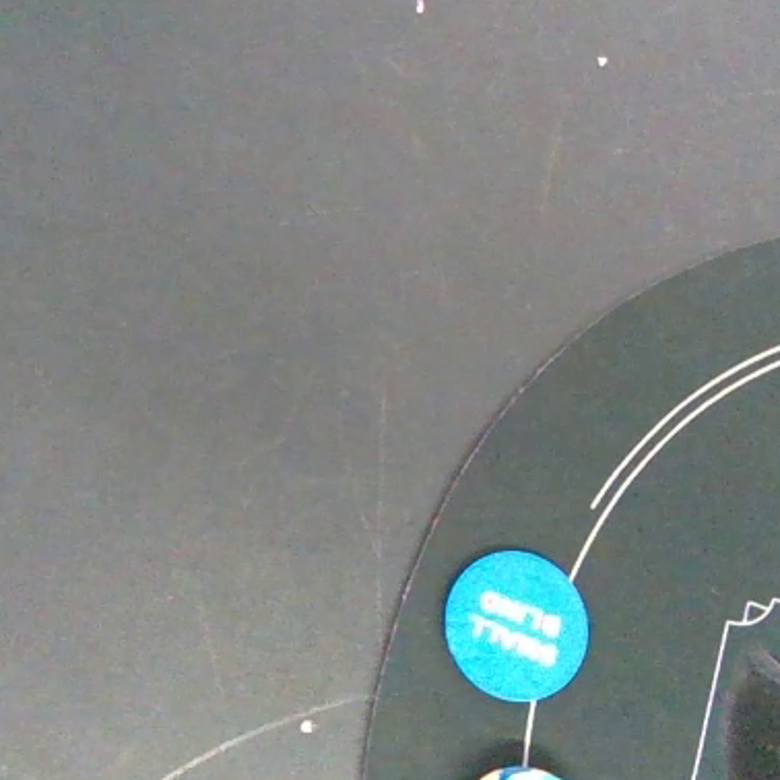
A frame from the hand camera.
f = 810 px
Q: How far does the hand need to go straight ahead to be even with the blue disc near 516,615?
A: About 139 millimetres.
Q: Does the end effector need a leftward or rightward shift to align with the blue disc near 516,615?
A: Right.
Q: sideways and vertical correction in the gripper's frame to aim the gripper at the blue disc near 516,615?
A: Right 51 millimetres, down 102 millimetres.
